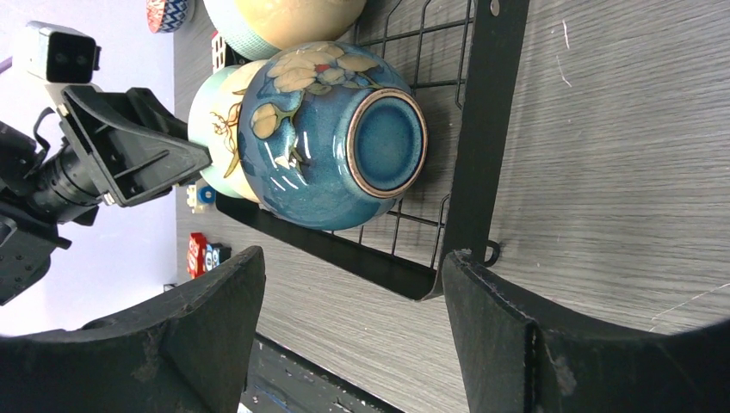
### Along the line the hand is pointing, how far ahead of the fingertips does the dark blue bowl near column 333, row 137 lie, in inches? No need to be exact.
3

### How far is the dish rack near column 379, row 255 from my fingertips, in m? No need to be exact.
0.16

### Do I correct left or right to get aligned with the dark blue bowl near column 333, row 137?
left

